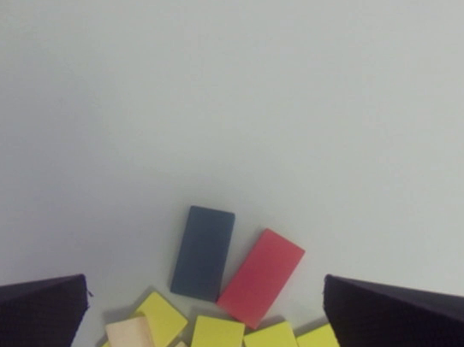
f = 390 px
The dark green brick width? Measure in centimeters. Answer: 2.2 cm
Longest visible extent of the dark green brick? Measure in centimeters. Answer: 4.2 cm
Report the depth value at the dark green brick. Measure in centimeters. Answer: 17.8 cm
